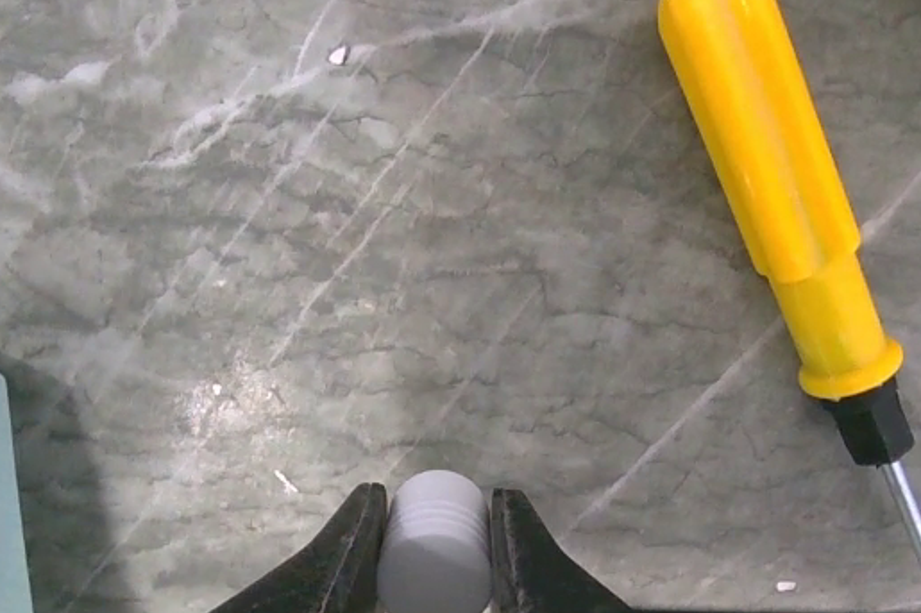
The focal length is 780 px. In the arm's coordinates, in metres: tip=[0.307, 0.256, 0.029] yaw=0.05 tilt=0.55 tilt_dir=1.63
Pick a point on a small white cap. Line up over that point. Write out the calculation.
Small white cap: at (433, 554)
Spot straight below the gripper: (447, 504)
Error right in the image ≈ -0.001 m
Error up in the image ≈ 0.003 m
Image right, in the arm's axes = (cos(yaw), sin(yaw)) = (cos(0.05), sin(0.05)) = (0.999, 0.050)
Image up, in the arm's axes = (-sin(yaw), cos(yaw)) = (-0.050, 0.999)
Move = error right × image right + error up × image up = -0.001 × (0.999, 0.050) + 0.003 × (-0.050, 0.999) = (-0.001, 0.003) m
New position = tip + move = (0.307, 0.256) + (-0.001, 0.003) = (0.306, 0.259) m
Length of the move = √((-0.001)² + 0.003²) = 0.003 m
Lined up to begin with (within 0.02 m)? 0.003 < 0.02, so yes
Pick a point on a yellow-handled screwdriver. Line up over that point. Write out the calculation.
Yellow-handled screwdriver: at (723, 31)
Spot straight below the gripper: (447, 504)
Error right in the image ≈ 0.046 m
Error up in the image ≈ 0.083 m
Image right, in the arm's axes = (cos(yaw), sin(yaw)) = (cos(0.05), sin(0.05)) = (0.999, 0.050)
Image up, in the arm's axes = (-sin(yaw), cos(yaw)) = (-0.050, 0.999)
Move = error right × image right + error up × image up = 0.046 × (0.999, 0.050) + 0.083 × (-0.050, 0.999) = (0.042, 0.085) m
New position = tip + move = (0.307, 0.256) + (0.042, 0.085) = (0.349, 0.341) m
Length of the move = √(0.042² + 0.085²) = 0.095 m
Lined up to begin with (within 0.02 m)? 0.095 ≥ 0.02, so no
